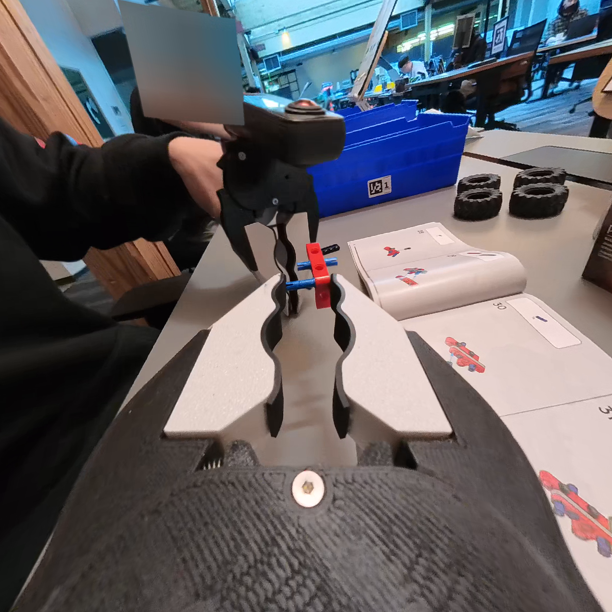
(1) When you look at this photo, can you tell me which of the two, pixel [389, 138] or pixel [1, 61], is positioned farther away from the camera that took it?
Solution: Pixel [1, 61], I'd say.
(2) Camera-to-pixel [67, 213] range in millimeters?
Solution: It's 324 mm away.
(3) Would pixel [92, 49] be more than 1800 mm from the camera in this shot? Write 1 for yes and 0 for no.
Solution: 1
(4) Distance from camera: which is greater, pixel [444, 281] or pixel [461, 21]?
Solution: Pixel [461, 21] lies farther out.
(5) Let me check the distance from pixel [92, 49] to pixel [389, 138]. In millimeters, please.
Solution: 5594 mm or so.
